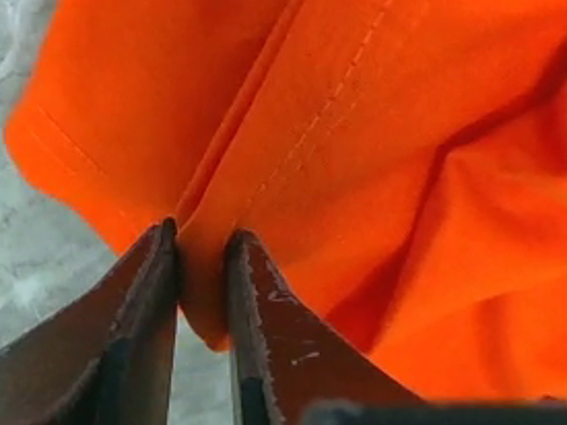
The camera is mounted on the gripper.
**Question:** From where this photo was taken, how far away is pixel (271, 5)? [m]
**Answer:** 0.163 m, roughly.

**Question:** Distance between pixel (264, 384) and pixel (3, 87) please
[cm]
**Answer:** I'd say 11.5 cm.

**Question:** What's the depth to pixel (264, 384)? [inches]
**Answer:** Pixel (264, 384) sits about 3.2 in away.

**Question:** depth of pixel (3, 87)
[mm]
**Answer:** Depth: 169 mm.

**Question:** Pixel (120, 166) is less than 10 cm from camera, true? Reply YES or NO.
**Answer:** NO.

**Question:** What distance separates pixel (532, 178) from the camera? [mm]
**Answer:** I'd say 172 mm.

